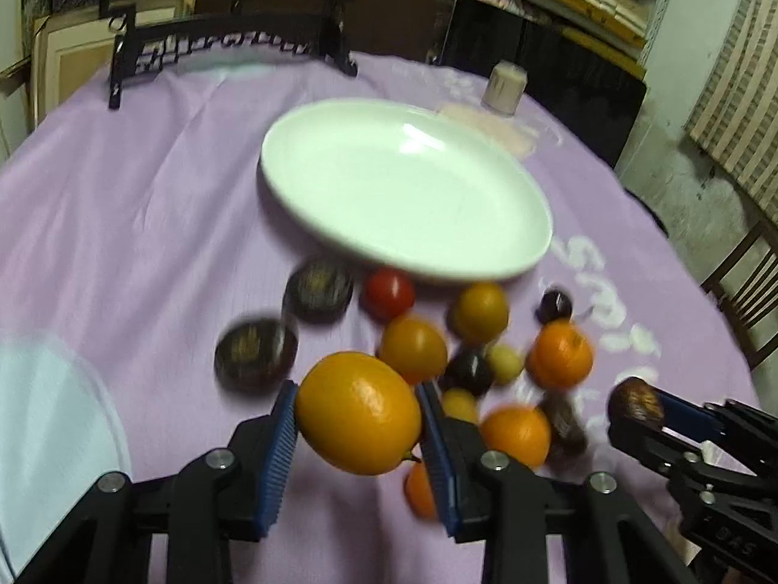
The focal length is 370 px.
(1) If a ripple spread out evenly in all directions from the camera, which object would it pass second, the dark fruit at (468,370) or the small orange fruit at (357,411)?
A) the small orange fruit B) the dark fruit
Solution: B)
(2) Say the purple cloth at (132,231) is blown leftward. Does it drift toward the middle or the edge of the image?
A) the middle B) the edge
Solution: B)
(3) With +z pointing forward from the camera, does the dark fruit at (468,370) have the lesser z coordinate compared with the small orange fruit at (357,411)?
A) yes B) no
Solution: B)
